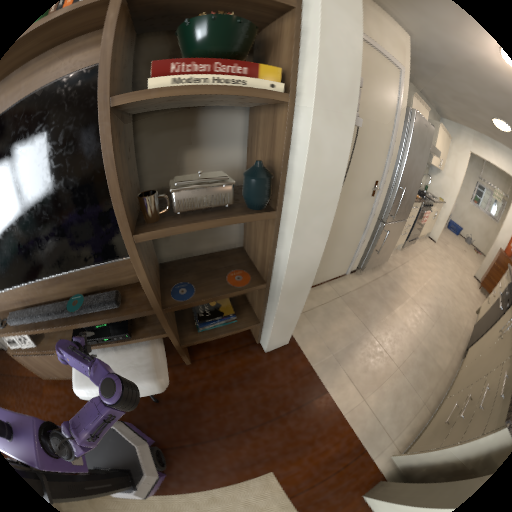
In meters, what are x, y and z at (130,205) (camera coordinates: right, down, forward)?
(-0.412, -0.166, 0.531)

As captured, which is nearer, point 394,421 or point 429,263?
point 394,421

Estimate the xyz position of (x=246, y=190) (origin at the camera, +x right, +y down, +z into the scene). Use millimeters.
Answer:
(-33, -226, 646)

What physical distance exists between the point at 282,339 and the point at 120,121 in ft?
4.70

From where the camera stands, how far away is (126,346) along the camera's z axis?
0.82 metres

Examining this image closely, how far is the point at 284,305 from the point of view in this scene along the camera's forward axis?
0.95 metres

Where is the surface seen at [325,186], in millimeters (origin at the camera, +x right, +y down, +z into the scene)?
(236, -236, 602)

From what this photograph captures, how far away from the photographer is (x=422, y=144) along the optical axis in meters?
1.15

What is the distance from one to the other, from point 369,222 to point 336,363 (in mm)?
1274

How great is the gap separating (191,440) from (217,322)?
31.54 inches

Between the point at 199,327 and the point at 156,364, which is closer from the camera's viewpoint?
the point at 156,364

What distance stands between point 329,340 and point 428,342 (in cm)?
115.1

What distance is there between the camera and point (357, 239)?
5.583ft

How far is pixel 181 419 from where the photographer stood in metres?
0.84

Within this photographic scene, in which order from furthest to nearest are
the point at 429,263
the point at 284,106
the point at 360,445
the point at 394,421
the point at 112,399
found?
1. the point at 429,263
2. the point at 394,421
3. the point at 360,445
4. the point at 284,106
5. the point at 112,399

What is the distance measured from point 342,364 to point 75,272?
5.831 feet

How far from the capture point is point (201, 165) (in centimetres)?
78.5

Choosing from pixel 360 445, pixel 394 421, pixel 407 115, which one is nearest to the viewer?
pixel 360 445

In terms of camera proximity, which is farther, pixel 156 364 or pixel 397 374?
pixel 397 374

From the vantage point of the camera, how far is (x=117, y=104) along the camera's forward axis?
0.945 feet

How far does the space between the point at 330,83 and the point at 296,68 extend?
0.391ft

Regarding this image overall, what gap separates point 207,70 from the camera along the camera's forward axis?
0.34m

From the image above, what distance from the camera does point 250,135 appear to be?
2.462ft
